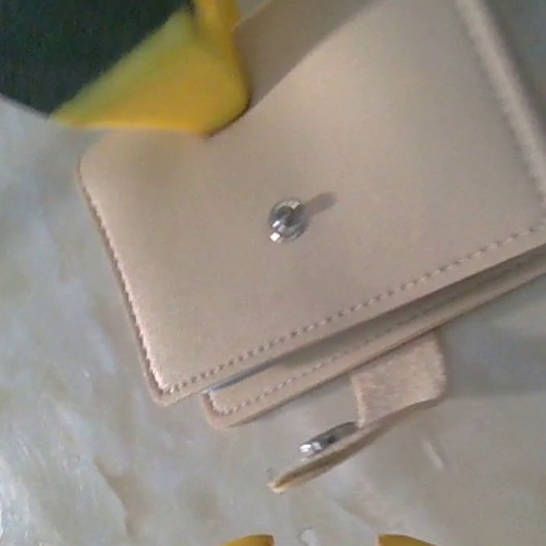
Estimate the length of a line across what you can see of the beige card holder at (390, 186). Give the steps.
Real size: about 10.5 cm
Edge pixels: (148, 369), (515, 68)
Size in the image = sqrt((515 - 148)^2 + (369 - 68)^2) = 475 px
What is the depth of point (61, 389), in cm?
18.5
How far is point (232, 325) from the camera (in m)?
0.14
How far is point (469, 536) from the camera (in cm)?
12.7
